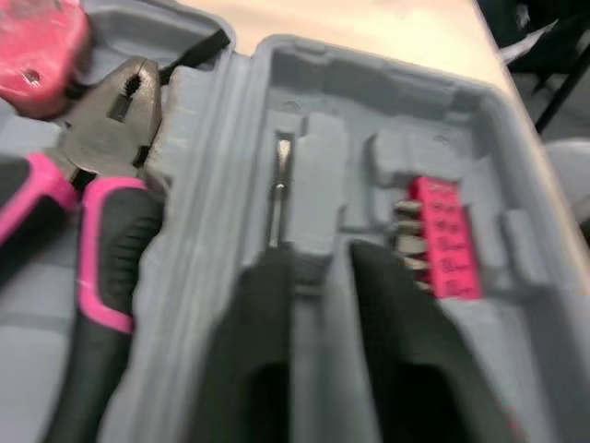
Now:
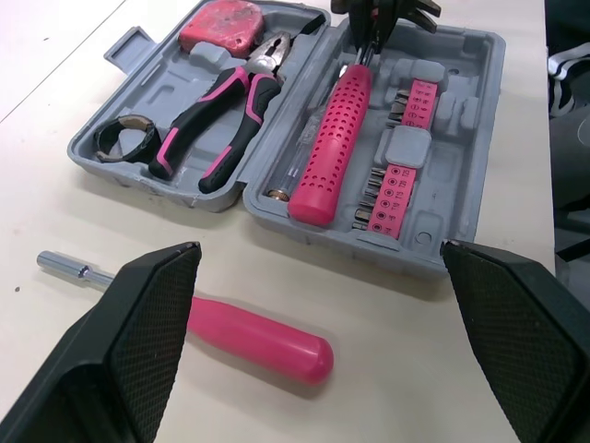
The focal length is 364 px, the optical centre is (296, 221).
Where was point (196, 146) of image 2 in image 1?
out of view
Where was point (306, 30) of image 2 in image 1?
[191, 60]
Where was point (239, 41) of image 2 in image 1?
[33, 76]
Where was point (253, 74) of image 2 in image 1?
[85, 175]
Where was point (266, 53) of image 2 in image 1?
[111, 112]
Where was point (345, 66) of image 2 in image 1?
[283, 143]
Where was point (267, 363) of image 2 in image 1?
out of view
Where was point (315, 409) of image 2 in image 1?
out of view
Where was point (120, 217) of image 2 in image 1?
out of view
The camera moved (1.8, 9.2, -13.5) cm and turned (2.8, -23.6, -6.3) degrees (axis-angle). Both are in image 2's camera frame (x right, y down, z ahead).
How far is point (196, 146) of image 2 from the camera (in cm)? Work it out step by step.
Match in image 1: out of view, so can't triangulate
Depth ≈ 23.2 cm
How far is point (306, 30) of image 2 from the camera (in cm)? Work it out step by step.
Match in image 1: (191, 60)
Lens distortion: small
Corrected for the turn = (191, 60) rotated by (-2.8, 23.6, 6.3) degrees = (361, 82)
Parallax in x = 361 − 306 = 55 px
Pixels from centre = 361 − 296 = 65 px
Depth = (focal length × move right − pixels from centre × move ahead) / parallax = (364 × 1.8 − 65 × (-13.5)) / 55 = (655.2 − (-877.5)) / 55 = 1532.7 / 55 = 27.9 cm
